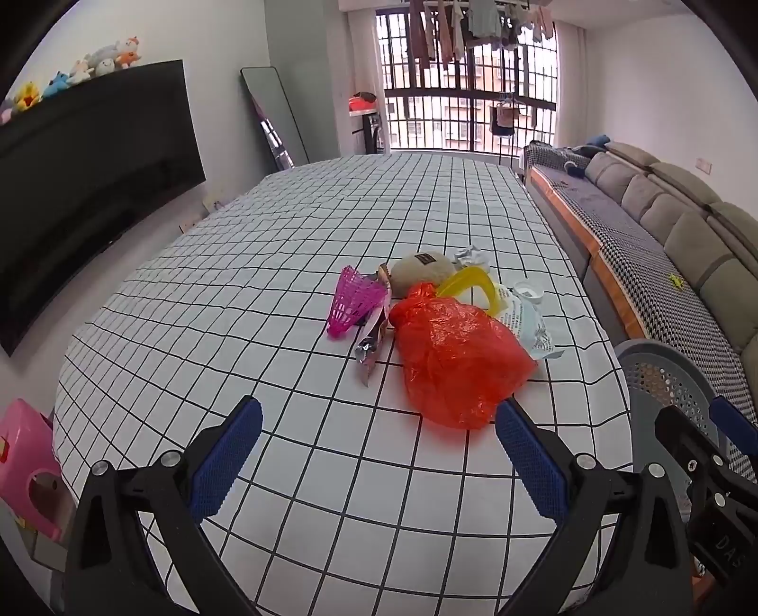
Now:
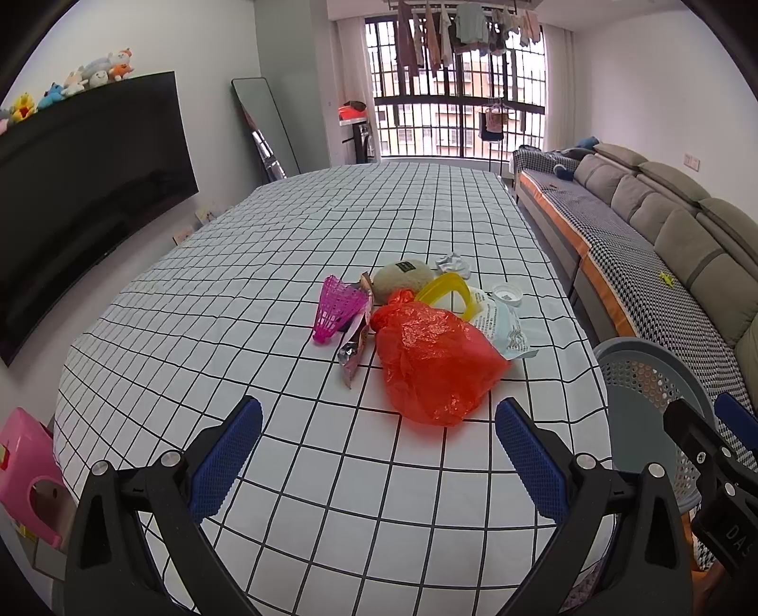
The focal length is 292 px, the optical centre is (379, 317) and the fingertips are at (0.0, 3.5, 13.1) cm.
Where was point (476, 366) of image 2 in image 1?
[505, 366]
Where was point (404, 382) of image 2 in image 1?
[430, 382]
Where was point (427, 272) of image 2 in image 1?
[447, 265]
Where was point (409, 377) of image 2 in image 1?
[436, 377]
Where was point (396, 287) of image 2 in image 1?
[416, 280]
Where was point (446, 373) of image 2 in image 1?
[475, 373]
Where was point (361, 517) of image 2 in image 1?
[379, 525]
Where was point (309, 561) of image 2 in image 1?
[322, 571]
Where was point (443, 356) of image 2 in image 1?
[473, 356]
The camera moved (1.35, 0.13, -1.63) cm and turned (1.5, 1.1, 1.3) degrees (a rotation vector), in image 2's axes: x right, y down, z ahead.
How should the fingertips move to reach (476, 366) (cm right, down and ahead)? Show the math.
In image 1: (505, 366)
Lens distortion: too large to triangulate
Depth by eye ≈ 20.2 cm
Right of the camera ≈ 7.0 cm
Down from the camera ≈ 3.5 cm
From the fingertips = (right, down, depth) - fingertips = (7.0, 3.5, 20.2) - (0.0, 3.5, 13.1) = (7.0, 0.0, 7.1) cm
Would the fingertips close on that exact spot? no
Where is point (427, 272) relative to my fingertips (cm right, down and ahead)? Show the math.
In image 1: (447, 265)
Lens distortion: too large to triangulate
Depth by eye ≈ 33.8 cm
Right of the camera = (x - centre x) × depth / focal length = (427 - 379) × 33.8 / 292 = 5.6 cm
Down from the camera = (y - centre y) × depth / focal length = (272 - 317) × 33.8 / 292 = -5.2 cm
From the fingertips = (right, down, depth) - fingertips = (5.6, -5.2, 33.8) - (0.0, 3.5, 13.1) = (5.6, -8.7, 20.7) cm
Would the fingertips close on that exact spot? no
